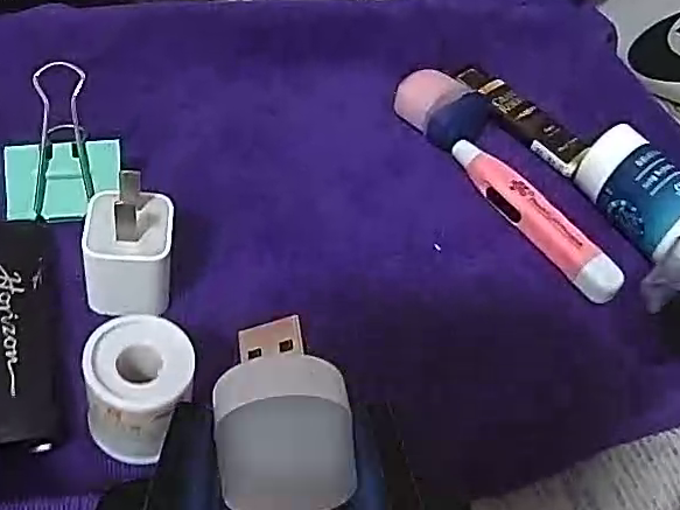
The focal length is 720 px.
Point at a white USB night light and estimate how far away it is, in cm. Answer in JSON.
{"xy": [281, 442], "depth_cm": 11.3}
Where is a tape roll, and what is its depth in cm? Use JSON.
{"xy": [135, 384], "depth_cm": 18.4}
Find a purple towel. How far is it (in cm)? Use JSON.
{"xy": [293, 156], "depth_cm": 28.2}
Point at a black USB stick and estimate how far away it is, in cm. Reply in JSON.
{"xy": [19, 337], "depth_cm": 19.7}
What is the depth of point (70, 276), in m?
0.23
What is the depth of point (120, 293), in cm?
21.1
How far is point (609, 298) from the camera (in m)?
0.25
